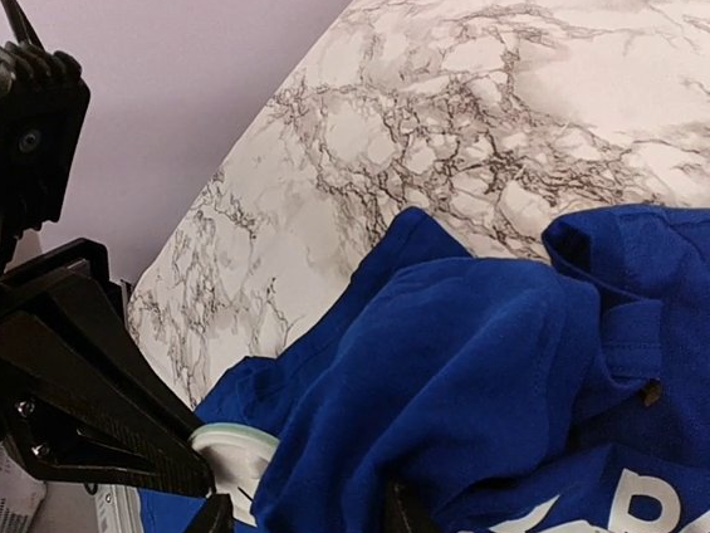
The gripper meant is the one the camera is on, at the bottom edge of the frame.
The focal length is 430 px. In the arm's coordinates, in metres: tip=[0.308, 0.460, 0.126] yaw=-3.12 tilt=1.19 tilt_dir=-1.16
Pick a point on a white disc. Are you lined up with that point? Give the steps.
White disc: at (239, 451)
Going straight down, the gripper lands at: (307, 513)
Offset right in the image ≈ -0.018 m
Offset up in the image ≈ 0.017 m
Image right, in the arm's axes = (cos(yaw), sin(yaw)) = (cos(-3.12), sin(-3.12)) = (-1.000, -0.022)
Image up, in the arm's axes = (-sin(yaw), cos(yaw)) = (0.022, -1.000)
Move = offset right × image right + offset up × image up = -0.018 × (-1.000, -0.022) + 0.017 × (0.022, -1.000) = (0.018, -0.017) m
New position = tip + move = (0.308, 0.460) + (0.018, -0.017) = (0.326, 0.443) m
Length of the move = √(0.018² + (-0.017)²) = 0.025 m
Lined up (within 0.02 m)? 0.025 ≥ 0.02, so no
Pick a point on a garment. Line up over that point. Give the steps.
Garment: at (529, 392)
Going straight down, the gripper lands at: (307, 513)
Offset right in the image ≈ 0.049 m
Offset up in the image ≈ 0.025 m
Image right, in the arm's axes = (cos(yaw), sin(yaw)) = (cos(-3.12), sin(-3.12)) = (-1.000, -0.022)
Image up, in the arm's axes = (-sin(yaw), cos(yaw)) = (0.022, -1.000)
Move = offset right × image right + offset up × image up = 0.049 × (-1.000, -0.022) + 0.025 × (0.022, -1.000) = (-0.048, -0.026) m
New position = tip + move = (0.308, 0.460) + (-0.048, -0.026) = (0.260, 0.434) m
Length of the move = √((-0.048)² + (-0.026)²) = 0.055 m
Already lined up (within 0.02 m)? 0.055 ≥ 0.02, so no
